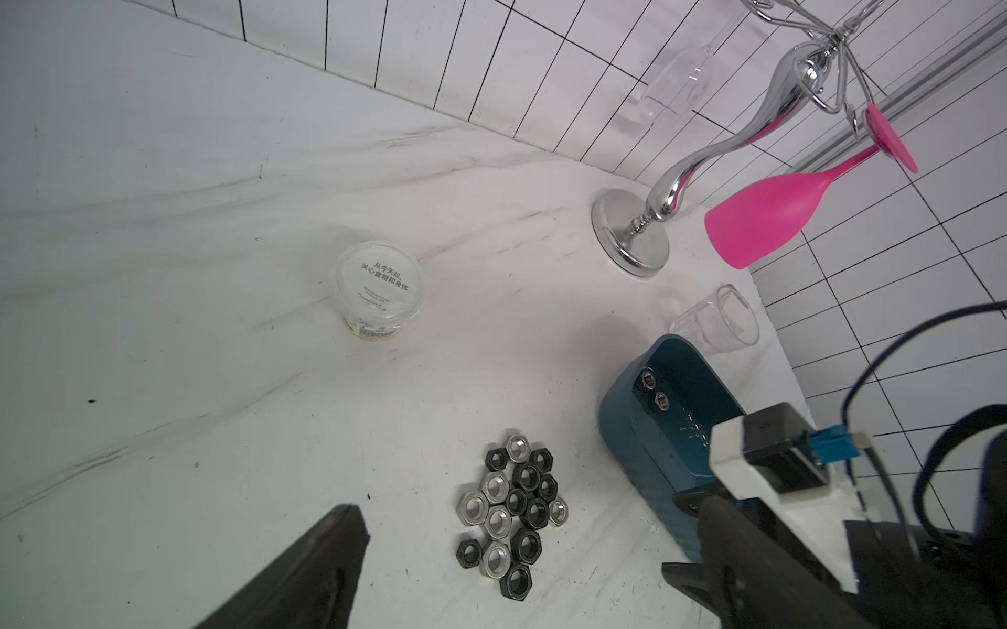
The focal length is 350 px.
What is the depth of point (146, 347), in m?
0.242
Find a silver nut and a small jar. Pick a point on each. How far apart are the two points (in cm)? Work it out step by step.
Silver nut: at (473, 505), depth ≈ 30.3 cm
Small jar: at (375, 273), depth ≈ 28.2 cm
Gap across the image ≈ 19.8 cm
Depth gap = 30.3 - 28.2 = 2.1 cm
Distance = sqrt(gap across the image^2 + depth gap^2) = sqrt(19.8^2 + 2.1^2) = 19.9 cm
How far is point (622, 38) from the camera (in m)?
0.462
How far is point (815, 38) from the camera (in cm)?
36.7
